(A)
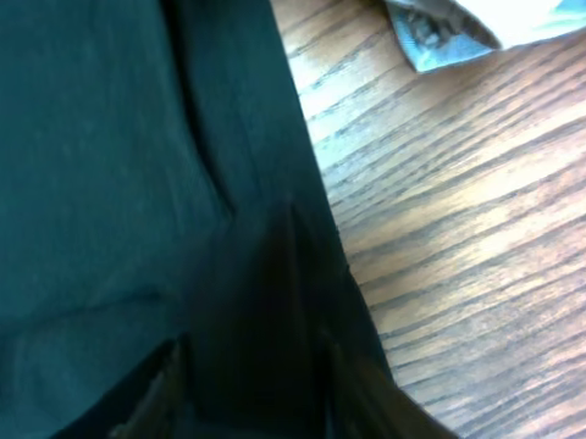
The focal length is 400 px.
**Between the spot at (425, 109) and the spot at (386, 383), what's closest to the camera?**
The spot at (386, 383) is closest.

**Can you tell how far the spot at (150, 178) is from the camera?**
That's 13.5 cm.

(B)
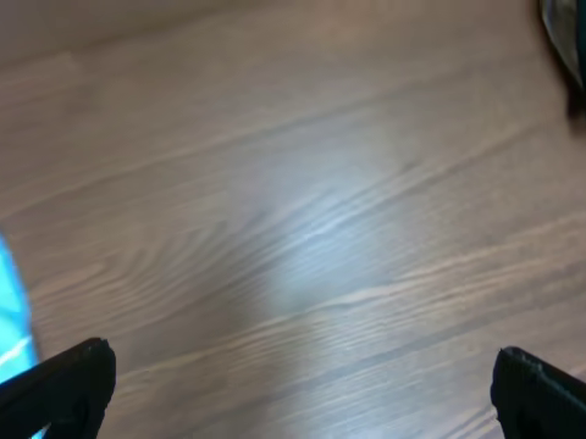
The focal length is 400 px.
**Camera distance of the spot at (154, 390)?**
Its depth is about 42.0 cm.

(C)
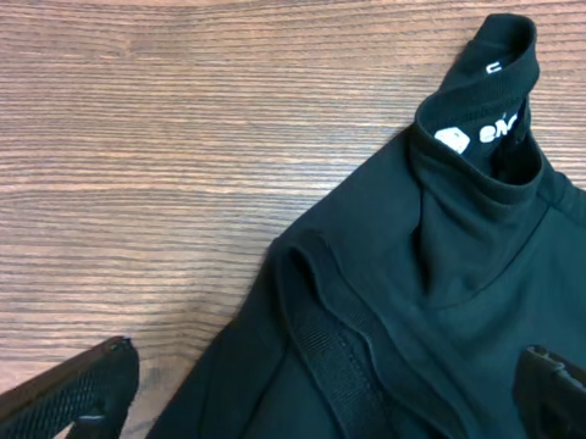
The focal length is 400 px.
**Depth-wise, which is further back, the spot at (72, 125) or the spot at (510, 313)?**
I'd go with the spot at (72, 125).

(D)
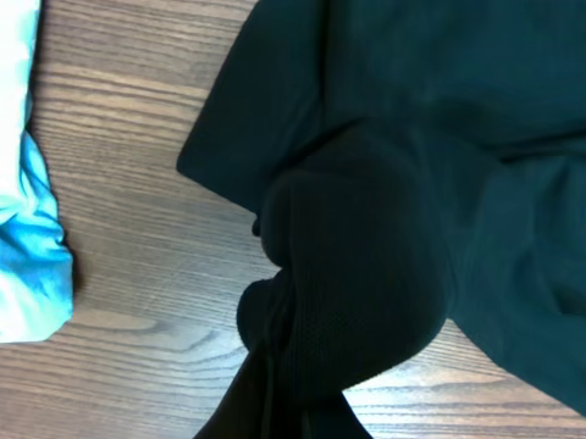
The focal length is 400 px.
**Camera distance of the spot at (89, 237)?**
26.5 cm, roughly.

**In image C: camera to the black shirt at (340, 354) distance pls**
Close to 18.9 cm.

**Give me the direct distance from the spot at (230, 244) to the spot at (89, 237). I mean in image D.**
Just about 9.5 cm.

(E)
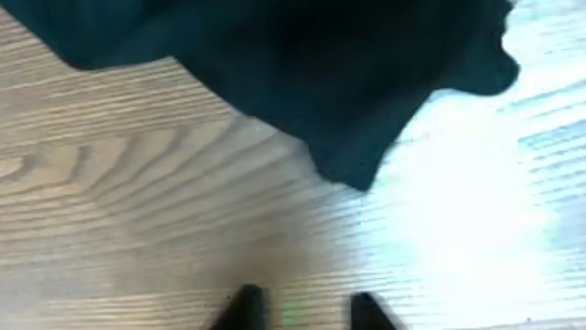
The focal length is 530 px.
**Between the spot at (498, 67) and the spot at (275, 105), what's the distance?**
I'd say 10.4 cm.

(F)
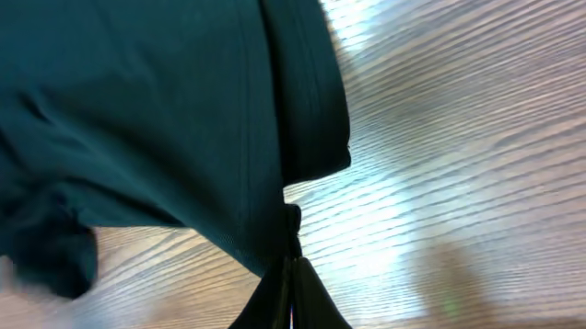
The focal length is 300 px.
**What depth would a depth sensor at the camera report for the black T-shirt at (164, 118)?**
About 25.5 cm.

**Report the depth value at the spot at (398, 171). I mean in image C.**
It's roughly 21.4 cm from the lens.

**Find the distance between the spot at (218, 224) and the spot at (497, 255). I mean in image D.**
Roughly 18.4 cm.

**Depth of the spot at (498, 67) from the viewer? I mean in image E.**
That's 23.4 cm.

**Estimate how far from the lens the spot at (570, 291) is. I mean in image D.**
It's roughly 26.7 cm from the lens.

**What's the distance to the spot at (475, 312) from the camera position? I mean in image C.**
Its depth is about 19.0 cm.

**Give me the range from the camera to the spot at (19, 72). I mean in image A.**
The camera is 13.2 cm from the spot at (19, 72).

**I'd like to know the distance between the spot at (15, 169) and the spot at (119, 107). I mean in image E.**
Around 8.8 cm, point to point.

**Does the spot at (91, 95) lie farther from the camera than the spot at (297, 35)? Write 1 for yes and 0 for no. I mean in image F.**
1

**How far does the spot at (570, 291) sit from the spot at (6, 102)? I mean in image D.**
Estimated: 37.0 cm.

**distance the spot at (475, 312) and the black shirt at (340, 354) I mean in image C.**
They're about 7.0 cm apart.

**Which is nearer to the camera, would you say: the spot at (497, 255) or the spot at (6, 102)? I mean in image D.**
Closer: the spot at (6, 102)

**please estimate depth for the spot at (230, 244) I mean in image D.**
The depth is 26.4 cm.

